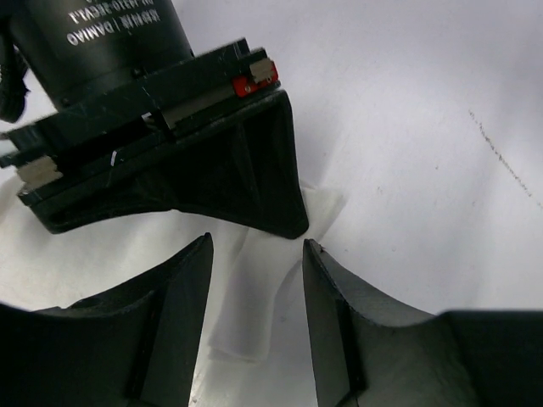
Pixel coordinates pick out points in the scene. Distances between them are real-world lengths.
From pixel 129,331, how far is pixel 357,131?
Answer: ~0.20 metres
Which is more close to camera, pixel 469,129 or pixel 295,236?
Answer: pixel 295,236
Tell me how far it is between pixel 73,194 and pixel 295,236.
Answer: ~0.11 metres
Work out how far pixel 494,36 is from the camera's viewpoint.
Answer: ~0.26 metres
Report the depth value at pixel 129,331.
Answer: ~0.06 metres
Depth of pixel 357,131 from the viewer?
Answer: ~0.23 metres
